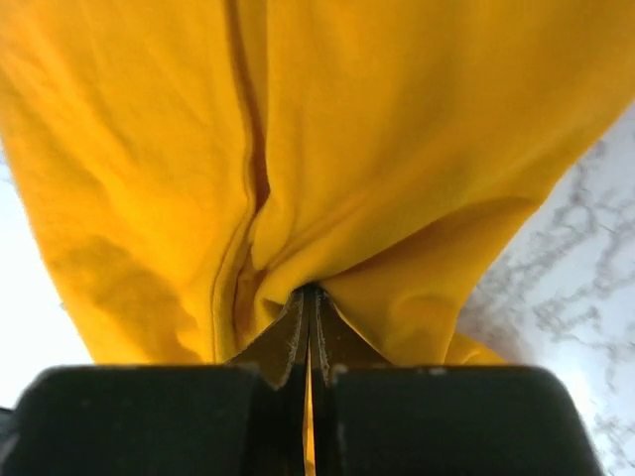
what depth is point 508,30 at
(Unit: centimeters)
10.3 centimeters from the camera.

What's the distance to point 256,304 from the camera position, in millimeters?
Somewhere near 149 millimeters.

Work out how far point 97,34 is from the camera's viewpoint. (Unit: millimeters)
Close to 126 millimeters.

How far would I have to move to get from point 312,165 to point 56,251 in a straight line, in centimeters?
It comes to 11.0 centimeters.

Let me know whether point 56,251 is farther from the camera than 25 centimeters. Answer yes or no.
No.

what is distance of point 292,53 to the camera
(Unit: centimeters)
Point 292,53 sits about 11.5 centimeters away.

